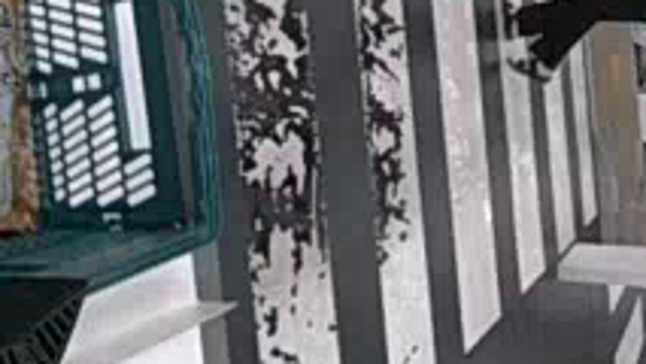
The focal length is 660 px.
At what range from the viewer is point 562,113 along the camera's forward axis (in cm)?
495.0

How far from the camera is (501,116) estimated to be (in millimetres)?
3728

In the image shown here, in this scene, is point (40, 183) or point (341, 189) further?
point (341, 189)

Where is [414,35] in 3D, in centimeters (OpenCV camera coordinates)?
(38.7, -63.0, 276.3)

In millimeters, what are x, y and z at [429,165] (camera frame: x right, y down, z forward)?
(456, -77, 2844)

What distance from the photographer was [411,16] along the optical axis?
9.018 ft

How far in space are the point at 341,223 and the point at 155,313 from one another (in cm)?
169.2

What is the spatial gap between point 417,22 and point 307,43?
87.6 centimetres

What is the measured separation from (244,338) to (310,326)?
1.076ft

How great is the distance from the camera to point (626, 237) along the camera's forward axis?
257.78 inches

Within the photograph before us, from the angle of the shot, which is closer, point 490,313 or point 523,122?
point 490,313

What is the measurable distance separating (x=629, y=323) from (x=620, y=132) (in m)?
2.071

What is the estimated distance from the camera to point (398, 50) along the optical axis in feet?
8.624

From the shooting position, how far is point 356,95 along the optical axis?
2335 millimetres

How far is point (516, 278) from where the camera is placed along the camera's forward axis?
386.5 centimetres

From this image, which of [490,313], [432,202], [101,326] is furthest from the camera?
[490,313]

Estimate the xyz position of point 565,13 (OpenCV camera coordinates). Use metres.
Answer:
(1.422, -0.991, 3.791)

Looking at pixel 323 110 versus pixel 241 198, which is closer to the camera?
pixel 241 198

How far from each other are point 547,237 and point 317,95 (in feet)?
9.397

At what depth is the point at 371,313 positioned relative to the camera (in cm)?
239.8

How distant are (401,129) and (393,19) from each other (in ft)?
1.445

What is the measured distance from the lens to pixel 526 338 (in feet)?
13.045

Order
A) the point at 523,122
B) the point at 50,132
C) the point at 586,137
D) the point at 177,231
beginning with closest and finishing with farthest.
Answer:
the point at 177,231
the point at 50,132
the point at 523,122
the point at 586,137
